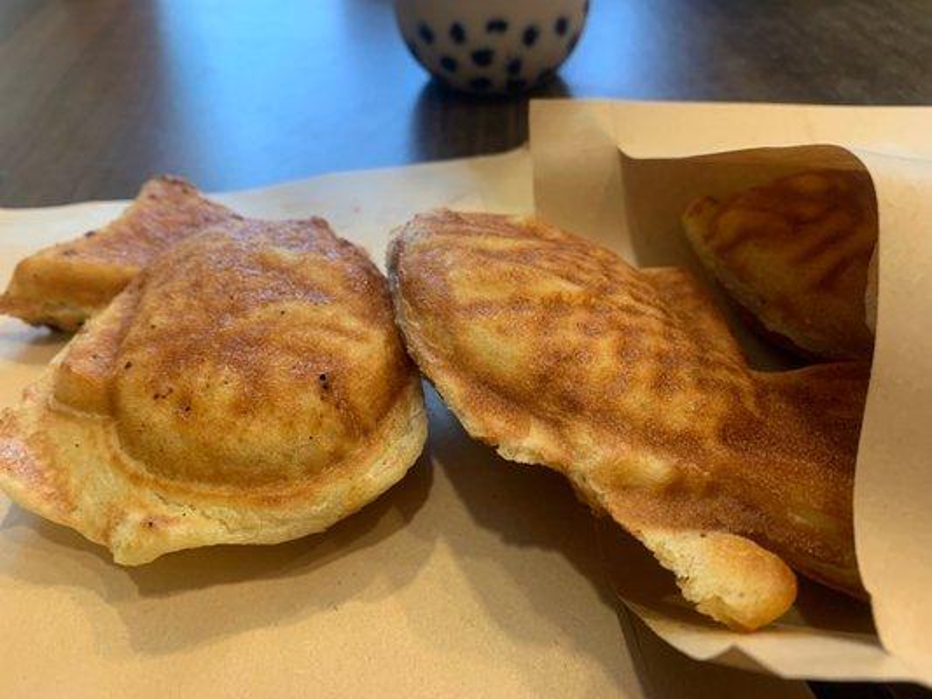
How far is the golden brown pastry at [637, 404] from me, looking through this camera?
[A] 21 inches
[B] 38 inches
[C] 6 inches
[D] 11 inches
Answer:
D
